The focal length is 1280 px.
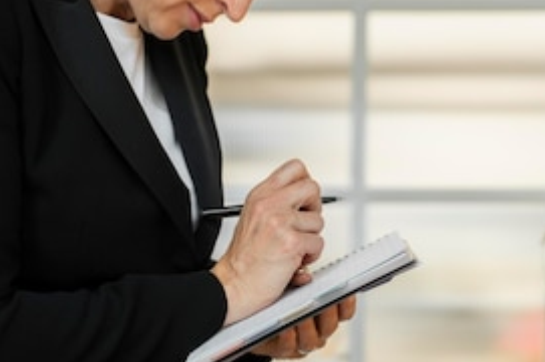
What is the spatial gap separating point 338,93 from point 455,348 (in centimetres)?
71

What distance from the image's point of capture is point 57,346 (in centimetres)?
73

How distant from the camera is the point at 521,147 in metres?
3.17

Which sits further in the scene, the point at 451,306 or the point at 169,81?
the point at 451,306

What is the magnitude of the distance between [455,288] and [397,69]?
1.92ft

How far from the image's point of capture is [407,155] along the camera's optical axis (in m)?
3.21

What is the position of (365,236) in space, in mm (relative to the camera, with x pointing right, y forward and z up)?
(229, 3183, -137)

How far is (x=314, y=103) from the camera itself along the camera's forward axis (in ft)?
10.8

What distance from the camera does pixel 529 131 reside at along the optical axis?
317 cm

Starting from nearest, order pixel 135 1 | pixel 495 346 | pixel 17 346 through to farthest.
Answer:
pixel 17 346 < pixel 135 1 < pixel 495 346

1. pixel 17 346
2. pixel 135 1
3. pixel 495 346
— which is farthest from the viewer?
pixel 495 346

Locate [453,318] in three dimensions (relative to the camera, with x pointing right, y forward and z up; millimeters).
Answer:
(439, 3103, -335)

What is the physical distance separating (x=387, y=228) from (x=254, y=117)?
17.6 inches

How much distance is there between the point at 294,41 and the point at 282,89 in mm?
139

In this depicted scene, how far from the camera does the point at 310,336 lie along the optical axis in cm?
92

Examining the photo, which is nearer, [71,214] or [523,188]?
[71,214]

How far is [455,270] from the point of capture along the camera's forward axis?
10.2 ft

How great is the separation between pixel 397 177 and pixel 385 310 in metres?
0.34

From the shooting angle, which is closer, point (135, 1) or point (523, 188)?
point (135, 1)

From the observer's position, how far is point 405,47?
3.30 m

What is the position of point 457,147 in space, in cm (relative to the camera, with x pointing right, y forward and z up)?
(46, 320, 8)

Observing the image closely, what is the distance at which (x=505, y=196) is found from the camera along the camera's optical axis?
124 inches

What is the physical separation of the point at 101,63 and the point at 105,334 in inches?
6.9
